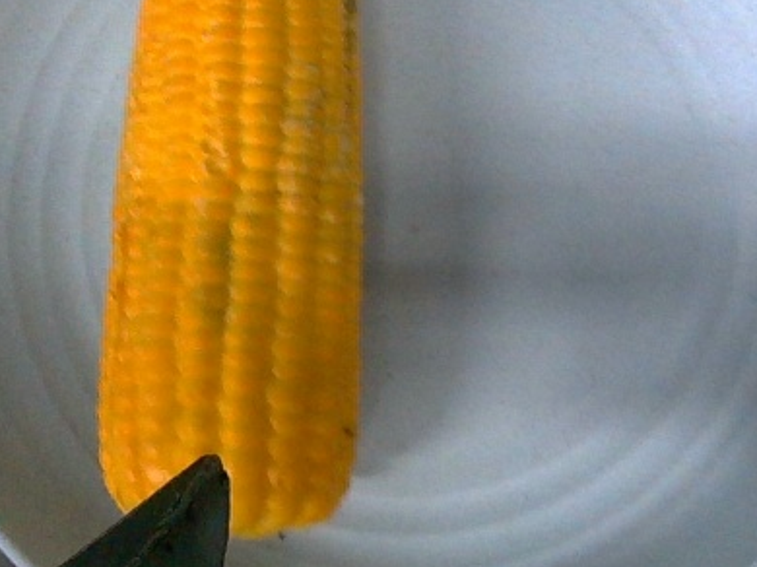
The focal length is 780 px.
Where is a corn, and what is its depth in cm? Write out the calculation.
Position in the image: (233, 296)
Opposite edges: (118, 177), (359, 181)
Apparent span = √((359 − 118)² + (181 − 177)²) = 241 px
Real span ≈ 4.5 cm
Distance = focal length × real span ÷ apparent span = 780 × 4.5 ÷ 241 = 14.6 cm
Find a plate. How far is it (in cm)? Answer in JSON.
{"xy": [643, 202], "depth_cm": 18.8}
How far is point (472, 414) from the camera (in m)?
0.178
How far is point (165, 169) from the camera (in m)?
0.143
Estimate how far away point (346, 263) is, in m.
0.151
